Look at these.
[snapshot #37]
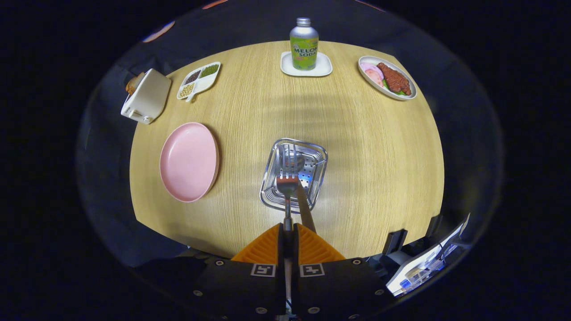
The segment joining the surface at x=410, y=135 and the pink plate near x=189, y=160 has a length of 55 cm.
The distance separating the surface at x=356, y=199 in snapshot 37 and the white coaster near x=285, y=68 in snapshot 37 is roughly 40 cm.
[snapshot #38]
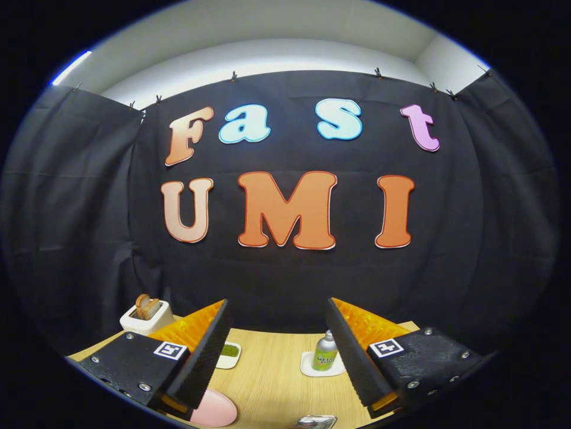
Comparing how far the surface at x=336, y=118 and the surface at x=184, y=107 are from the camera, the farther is the surface at x=184, y=107.
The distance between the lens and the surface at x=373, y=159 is 61 cm.
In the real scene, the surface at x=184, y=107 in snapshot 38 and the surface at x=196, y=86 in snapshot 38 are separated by 20 cm, point to point.
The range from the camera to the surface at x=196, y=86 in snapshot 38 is 77 cm.
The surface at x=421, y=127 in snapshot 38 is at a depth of 57 cm.
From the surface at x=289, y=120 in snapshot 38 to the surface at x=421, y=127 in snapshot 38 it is 55 cm.
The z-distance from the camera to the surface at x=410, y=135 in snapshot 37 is 26 cm.
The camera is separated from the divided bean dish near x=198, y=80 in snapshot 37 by 31 cm.
